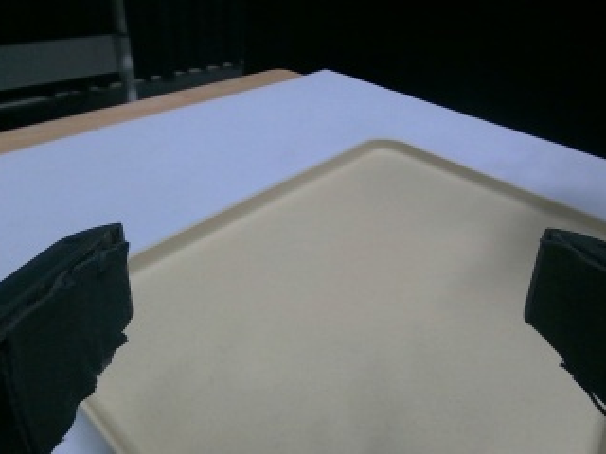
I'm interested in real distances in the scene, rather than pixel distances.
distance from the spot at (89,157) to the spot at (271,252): 8.5in
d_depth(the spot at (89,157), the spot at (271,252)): 3.4in
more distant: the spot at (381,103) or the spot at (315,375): the spot at (381,103)
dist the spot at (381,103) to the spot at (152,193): 14.7in
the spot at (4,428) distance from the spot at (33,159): 15.1in
